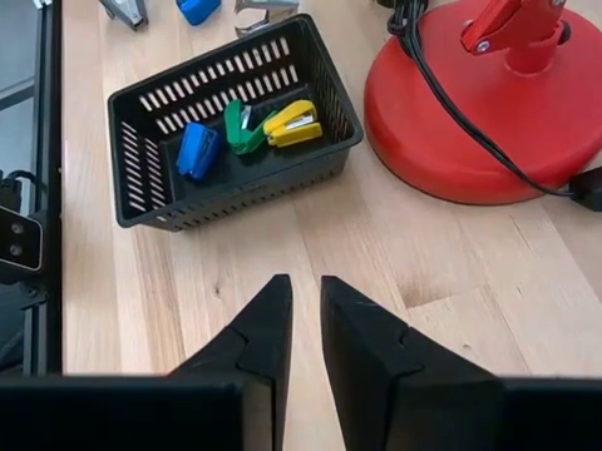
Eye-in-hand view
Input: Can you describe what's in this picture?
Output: A black slatted basket holding small blue, green and yellow items that look like staplers sits on a wooden surface. To the right is a round red base with a black cable running over it, and a few other small objects are partly visible along the top edge. The dark jaws of a gripper reach in from the bottom.
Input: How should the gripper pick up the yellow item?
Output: Come down from above and close gently on its sides, taking care not to snag the green item beside it.
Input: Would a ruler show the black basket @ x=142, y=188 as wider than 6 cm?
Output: Yep
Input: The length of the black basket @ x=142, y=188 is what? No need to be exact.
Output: Approx. 15 cm
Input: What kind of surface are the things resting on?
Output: A light wooden tabletop.
